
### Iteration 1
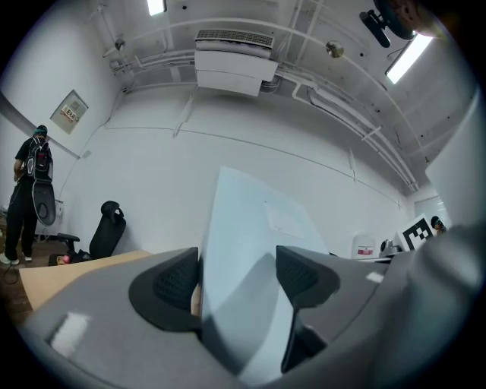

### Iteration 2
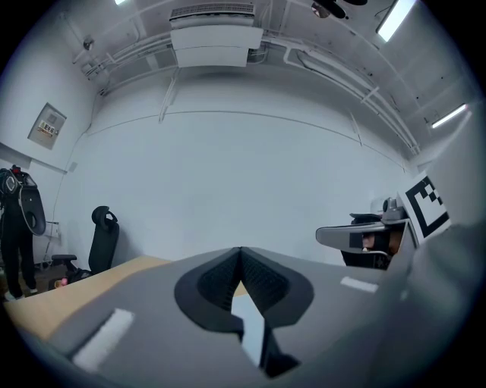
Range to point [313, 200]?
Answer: 91.3 centimetres
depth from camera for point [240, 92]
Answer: 107.3 centimetres
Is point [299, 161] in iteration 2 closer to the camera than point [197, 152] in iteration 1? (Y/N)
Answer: Y
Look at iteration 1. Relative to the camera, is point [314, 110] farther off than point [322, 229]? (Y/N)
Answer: Y
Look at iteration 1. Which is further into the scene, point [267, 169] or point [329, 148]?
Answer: point [329, 148]
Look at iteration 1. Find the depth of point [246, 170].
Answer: 114.4 centimetres
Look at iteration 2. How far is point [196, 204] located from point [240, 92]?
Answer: 131.2 centimetres
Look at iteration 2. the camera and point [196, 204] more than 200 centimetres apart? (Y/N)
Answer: N
